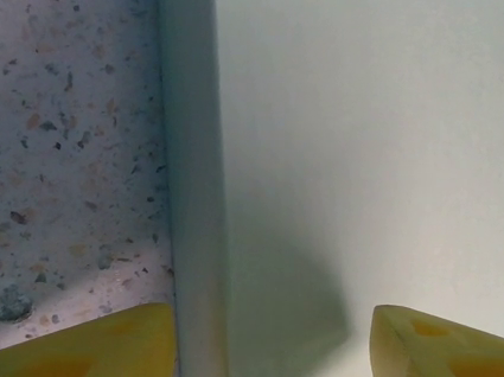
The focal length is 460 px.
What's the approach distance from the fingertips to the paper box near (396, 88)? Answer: 3.1 cm
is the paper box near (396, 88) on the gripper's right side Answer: yes
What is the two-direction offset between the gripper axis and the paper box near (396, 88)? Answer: right 2.7 cm, then up 4.0 cm
